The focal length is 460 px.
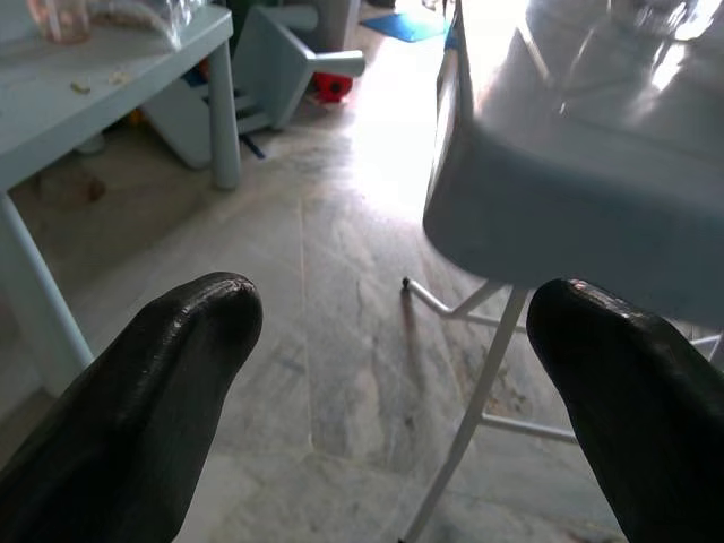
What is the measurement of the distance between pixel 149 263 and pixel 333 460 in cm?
58.2

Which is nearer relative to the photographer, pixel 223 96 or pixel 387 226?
pixel 223 96

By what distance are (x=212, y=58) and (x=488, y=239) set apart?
1.02 metres

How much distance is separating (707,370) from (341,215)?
1.18 meters

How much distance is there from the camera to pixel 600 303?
0.08 m

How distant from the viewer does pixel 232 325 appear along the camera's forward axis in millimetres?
88

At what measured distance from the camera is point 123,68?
0.73m

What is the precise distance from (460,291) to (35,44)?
3.098 feet

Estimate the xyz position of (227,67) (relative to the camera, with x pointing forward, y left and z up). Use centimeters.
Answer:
(102.1, 30.7, 45.2)

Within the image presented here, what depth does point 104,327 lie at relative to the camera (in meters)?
0.88

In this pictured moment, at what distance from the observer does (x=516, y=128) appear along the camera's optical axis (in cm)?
14.1

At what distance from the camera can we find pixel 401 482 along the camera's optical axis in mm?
789

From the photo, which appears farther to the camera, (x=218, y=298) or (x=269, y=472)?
(x=269, y=472)

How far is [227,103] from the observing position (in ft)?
3.51

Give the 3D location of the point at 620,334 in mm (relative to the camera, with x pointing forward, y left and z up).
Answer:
(74, -41, -10)

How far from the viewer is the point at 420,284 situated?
3.627ft

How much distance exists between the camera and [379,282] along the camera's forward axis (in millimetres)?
1087

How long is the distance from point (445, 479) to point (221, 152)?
89.8 cm

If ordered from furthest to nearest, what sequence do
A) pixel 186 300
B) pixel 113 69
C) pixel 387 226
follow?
pixel 387 226, pixel 113 69, pixel 186 300

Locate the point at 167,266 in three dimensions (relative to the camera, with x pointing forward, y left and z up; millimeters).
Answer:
(1013, 436, 9)

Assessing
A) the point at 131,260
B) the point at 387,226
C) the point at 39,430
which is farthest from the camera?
the point at 387,226

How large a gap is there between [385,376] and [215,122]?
2.328 feet

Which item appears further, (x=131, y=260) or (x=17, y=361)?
(x=131, y=260)
